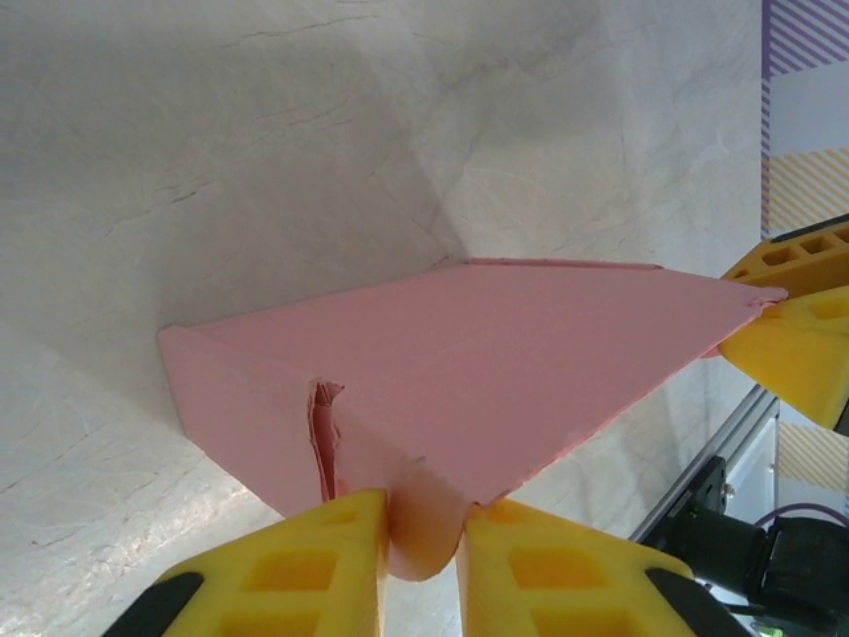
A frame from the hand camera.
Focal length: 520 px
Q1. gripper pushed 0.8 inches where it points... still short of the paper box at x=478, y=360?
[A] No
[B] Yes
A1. [B] Yes

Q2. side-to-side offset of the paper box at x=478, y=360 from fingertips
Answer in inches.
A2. Right 0.6 inches.

